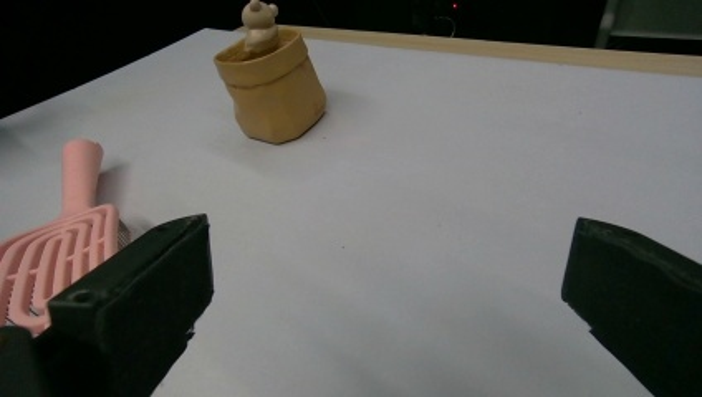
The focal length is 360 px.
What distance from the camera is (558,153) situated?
251 mm

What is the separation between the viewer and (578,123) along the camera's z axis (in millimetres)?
272

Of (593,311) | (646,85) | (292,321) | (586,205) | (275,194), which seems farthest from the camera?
(646,85)

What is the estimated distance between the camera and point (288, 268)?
21.9cm

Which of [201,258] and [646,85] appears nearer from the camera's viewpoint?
[201,258]

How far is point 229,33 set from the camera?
1.945 feet

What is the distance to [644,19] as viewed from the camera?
1276 mm

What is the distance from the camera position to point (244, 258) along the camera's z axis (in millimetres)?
231

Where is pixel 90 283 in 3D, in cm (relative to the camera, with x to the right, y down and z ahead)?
(-4.5, 1.5, 6.2)

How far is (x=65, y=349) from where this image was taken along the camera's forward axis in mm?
56

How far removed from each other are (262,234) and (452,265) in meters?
0.125

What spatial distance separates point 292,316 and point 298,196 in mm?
97

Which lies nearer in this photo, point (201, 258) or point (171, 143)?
point (201, 258)

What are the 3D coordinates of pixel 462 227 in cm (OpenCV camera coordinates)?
(6.8, 1.7, 21.7)

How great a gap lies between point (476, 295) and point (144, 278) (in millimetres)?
161

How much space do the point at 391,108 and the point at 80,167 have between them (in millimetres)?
271

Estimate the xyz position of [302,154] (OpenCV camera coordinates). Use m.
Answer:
(-0.040, -0.038, 0.304)

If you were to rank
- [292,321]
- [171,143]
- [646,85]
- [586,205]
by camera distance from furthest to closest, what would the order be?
[171,143] → [646,85] → [586,205] → [292,321]

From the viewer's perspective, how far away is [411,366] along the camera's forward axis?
16.4cm

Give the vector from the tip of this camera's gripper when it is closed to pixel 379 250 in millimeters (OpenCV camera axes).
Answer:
(9, 22, 104)

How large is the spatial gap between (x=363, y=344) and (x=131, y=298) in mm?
133

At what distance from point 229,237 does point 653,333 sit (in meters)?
0.230

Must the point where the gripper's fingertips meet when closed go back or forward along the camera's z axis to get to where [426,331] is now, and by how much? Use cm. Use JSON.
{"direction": "forward", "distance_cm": 6.3}

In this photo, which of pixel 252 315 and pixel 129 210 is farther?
pixel 129 210

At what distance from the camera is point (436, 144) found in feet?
0.926

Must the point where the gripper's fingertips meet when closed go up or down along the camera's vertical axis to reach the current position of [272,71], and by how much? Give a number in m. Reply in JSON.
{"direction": "up", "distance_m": 0.107}

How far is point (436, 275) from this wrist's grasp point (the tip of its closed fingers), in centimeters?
9.8
